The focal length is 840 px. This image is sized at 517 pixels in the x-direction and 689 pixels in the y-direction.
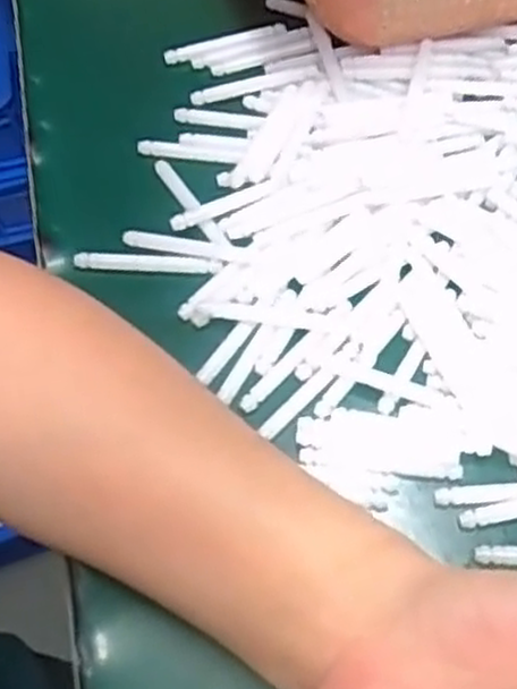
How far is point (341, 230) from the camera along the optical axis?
0.34m

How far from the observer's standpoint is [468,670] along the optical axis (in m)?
0.21

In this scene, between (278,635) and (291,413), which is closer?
(278,635)

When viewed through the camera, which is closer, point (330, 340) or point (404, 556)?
point (404, 556)

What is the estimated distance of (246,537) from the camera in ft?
0.82

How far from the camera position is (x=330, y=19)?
14.38 inches

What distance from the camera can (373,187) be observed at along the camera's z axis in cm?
34.6

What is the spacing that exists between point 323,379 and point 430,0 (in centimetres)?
16.9

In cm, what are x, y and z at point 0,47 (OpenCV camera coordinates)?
(-24.7, -28.9, 83.6)

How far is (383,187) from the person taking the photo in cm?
34.5

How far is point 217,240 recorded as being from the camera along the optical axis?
1.141ft

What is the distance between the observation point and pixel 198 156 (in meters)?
0.37

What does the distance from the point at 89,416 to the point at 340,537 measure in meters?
0.09

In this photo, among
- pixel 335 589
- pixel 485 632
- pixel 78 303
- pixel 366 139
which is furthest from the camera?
pixel 366 139

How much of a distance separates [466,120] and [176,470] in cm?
20.4

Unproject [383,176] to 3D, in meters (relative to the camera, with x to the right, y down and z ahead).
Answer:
(0.053, -0.071, 0.347)

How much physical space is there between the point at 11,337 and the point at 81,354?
0.02 meters

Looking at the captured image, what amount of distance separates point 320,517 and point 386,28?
8.71 inches

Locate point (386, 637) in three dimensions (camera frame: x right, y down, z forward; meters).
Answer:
(0.034, 0.077, 0.225)

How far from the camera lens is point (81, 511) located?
26.8 cm

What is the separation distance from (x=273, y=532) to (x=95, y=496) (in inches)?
2.21

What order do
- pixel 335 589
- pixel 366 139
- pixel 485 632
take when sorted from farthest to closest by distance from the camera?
pixel 366 139
pixel 335 589
pixel 485 632
